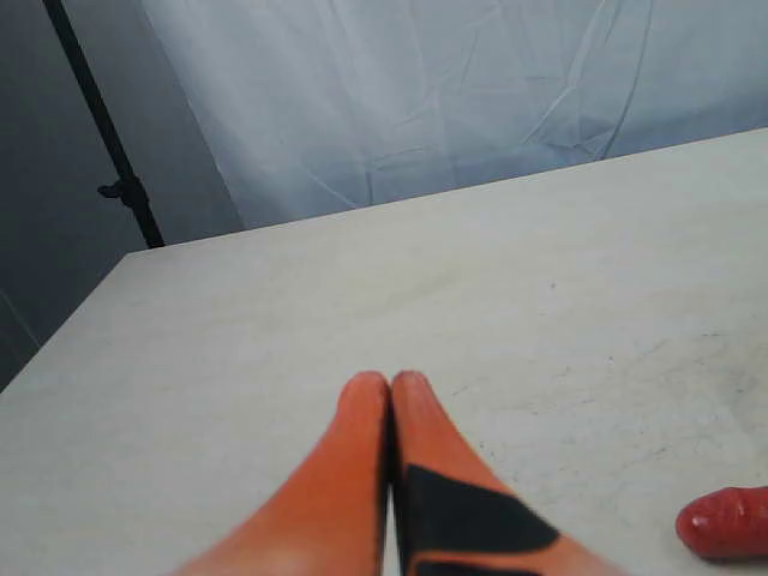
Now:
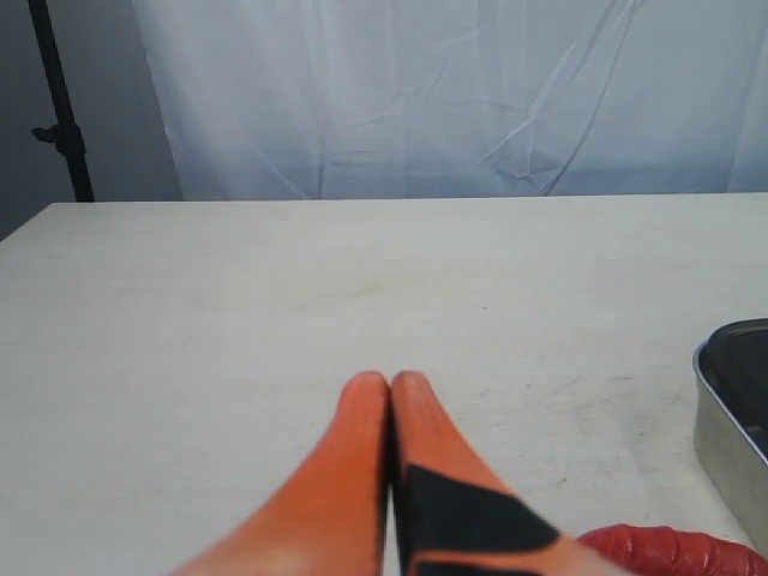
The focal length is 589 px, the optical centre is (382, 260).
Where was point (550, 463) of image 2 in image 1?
[645, 435]
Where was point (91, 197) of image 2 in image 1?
[161, 242]
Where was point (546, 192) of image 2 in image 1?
[602, 156]
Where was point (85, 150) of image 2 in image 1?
[148, 199]
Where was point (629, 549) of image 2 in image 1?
[741, 512]
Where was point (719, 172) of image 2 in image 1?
out of view
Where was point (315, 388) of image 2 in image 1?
hidden
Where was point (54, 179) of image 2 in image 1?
[126, 231]
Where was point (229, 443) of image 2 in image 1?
hidden
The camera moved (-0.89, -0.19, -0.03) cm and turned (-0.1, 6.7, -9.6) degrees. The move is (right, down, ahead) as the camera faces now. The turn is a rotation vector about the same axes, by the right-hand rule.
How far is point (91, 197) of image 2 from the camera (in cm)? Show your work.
Match in image 1: (161, 242)
Lens distortion: small
With the camera's turn undone = (161, 242) rotated by (0.1, -6.7, 9.6) degrees = (85, 195)
Disparity in x = 85 - 91 = -6 px, too small to triangulate
Estimated depth ≈ 75.9 cm
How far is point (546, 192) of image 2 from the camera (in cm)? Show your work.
Match in image 1: (602, 156)
Lens distortion: small
With the camera's turn undone = (602, 156) rotated by (0.1, -6.7, 9.6) degrees = (540, 190)
Disparity in x = 540 - 546 = -6 px, too small to triangulate
Estimated depth ≈ 76.1 cm
